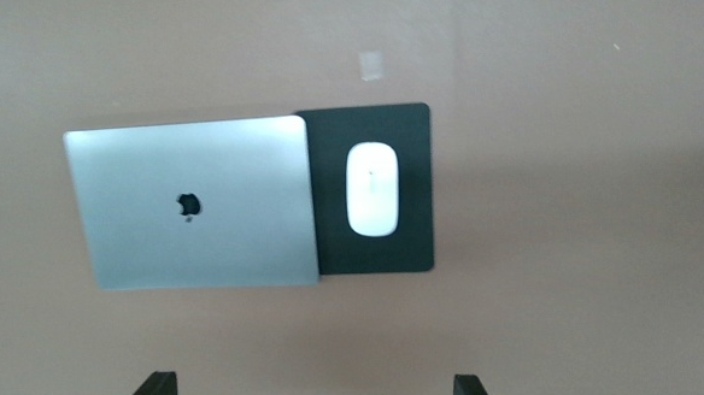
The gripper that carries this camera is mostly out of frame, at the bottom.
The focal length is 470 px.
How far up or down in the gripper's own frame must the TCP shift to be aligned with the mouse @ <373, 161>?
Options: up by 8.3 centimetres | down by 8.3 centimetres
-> up by 8.3 centimetres
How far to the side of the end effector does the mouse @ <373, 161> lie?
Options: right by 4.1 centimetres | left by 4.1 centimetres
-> right by 4.1 centimetres
